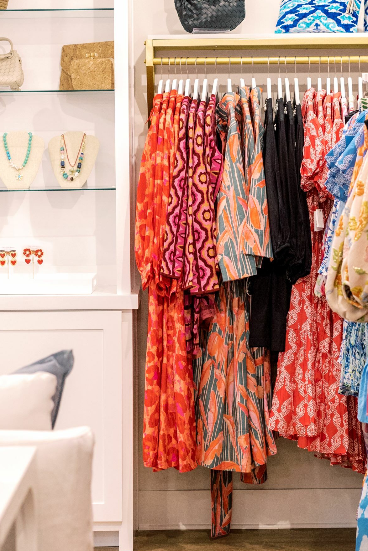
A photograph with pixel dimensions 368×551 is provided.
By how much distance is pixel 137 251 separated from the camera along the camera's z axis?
11.6ft

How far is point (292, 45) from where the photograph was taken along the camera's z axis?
3.71 metres

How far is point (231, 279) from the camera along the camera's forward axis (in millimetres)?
3436

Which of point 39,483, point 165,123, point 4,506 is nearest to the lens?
point 4,506

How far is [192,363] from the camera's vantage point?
12.1 ft

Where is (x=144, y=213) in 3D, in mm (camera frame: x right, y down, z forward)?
(-142, -226, 3524)

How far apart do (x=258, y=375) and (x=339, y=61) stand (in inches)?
48.8

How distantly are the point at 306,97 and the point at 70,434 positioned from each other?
5.96ft

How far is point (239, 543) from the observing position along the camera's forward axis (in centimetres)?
379

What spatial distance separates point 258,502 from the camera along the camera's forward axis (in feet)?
13.0

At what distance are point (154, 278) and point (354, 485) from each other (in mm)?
1209

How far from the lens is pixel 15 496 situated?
1.86 meters

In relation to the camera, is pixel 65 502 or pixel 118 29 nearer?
pixel 65 502

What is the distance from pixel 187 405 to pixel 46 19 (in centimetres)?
162

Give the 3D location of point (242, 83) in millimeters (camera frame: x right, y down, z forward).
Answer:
(218, -721, 3594)

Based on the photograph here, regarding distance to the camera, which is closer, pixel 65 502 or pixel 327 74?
pixel 65 502

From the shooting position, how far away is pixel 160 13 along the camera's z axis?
3.87 meters

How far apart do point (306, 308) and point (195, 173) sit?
64 cm

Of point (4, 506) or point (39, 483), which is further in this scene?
point (39, 483)

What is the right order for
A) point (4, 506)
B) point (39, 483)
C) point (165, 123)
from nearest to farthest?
point (4, 506), point (39, 483), point (165, 123)

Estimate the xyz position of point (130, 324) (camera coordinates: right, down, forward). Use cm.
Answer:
(-20, 18, 361)

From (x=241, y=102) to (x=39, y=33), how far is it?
0.93 meters

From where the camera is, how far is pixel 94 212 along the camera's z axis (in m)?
3.90
